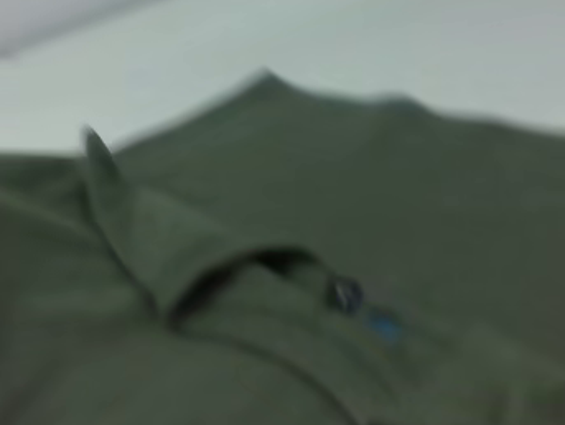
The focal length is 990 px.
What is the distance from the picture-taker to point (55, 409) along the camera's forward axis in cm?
41.4

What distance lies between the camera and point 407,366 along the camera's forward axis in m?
0.41

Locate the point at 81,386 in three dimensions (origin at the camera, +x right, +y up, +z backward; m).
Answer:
(-0.085, -0.074, -0.427)

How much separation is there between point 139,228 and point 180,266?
0.177 feet

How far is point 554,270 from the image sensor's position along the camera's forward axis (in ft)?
1.54

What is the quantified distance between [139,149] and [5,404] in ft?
0.97

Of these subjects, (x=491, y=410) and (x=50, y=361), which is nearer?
(x=491, y=410)

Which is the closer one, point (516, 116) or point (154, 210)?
point (154, 210)

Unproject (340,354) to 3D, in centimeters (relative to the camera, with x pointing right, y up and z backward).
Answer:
(2.4, -5.9, -42.2)

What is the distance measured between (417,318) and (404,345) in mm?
20

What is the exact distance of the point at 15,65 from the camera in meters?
0.96

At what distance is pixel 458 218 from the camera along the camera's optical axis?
20.86 inches

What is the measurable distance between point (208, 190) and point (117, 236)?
0.09 meters

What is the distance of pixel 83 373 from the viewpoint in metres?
0.44

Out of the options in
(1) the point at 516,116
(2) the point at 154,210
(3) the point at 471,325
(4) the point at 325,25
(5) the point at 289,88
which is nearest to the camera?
(3) the point at 471,325

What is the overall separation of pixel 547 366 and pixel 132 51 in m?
0.63

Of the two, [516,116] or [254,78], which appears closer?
[516,116]

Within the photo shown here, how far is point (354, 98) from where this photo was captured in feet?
2.39

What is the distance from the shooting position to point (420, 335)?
1.418 feet

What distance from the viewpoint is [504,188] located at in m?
0.56

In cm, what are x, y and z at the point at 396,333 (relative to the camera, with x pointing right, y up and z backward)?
(4.9, -5.2, -43.5)

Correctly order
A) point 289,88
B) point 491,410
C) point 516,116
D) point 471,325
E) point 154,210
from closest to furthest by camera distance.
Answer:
point 491,410 < point 471,325 < point 154,210 < point 516,116 < point 289,88

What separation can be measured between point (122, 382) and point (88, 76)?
1.666 ft
